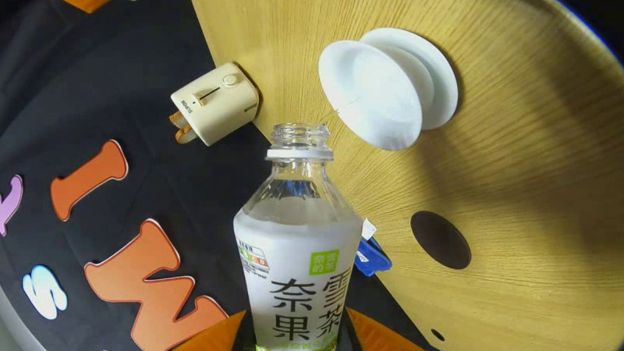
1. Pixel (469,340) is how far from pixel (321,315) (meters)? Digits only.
0.537
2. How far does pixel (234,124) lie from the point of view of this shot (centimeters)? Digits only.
58.6
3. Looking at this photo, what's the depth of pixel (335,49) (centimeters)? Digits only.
16.3
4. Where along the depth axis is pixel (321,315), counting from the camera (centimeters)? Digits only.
9.2
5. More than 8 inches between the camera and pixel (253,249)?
no
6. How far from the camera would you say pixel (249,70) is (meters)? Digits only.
0.473
